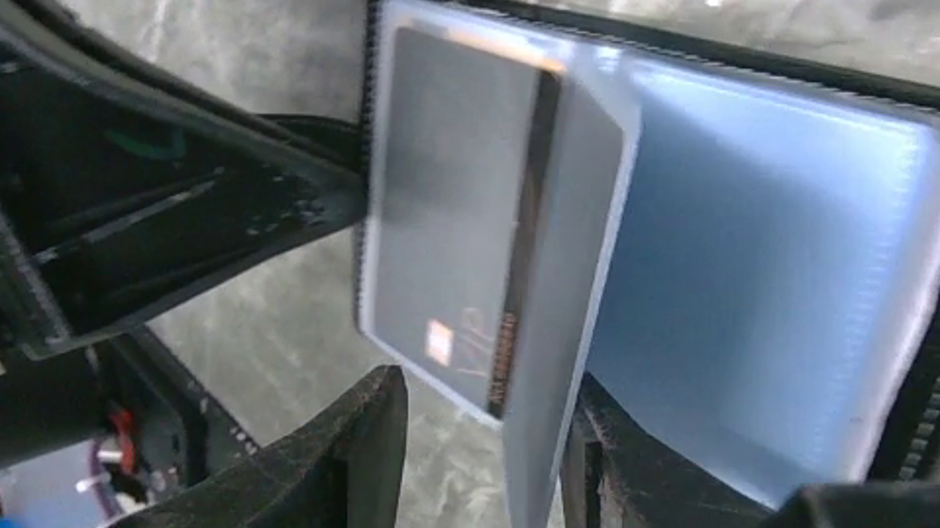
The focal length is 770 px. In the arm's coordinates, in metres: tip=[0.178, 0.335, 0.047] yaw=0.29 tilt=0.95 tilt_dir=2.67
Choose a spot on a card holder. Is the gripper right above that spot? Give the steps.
Card holder: at (821, 236)
Going straight down, the gripper lands at: (551, 355)
Gap right in the image ~ 0.047 m
Gap up in the image ~ 0.030 m
Image right, in the arm's axes = (cos(yaw), sin(yaw)) = (cos(0.29), sin(0.29)) = (0.958, 0.286)
Image up, in the arm's axes = (-sin(yaw), cos(yaw)) = (-0.286, 0.958)
Move = gap right * image right + gap up * image up = 0.047 * (0.958, 0.286) + 0.030 * (-0.286, 0.958) = (0.036, 0.042) m
Goal = tip + move = (0.178, 0.335) + (0.036, 0.042) = (0.214, 0.377) m
Length of the move = sqrt(0.036**2 + 0.042**2) = 0.055 m
Lined up (within 0.02 m)? 0.055 >= 0.02, so no
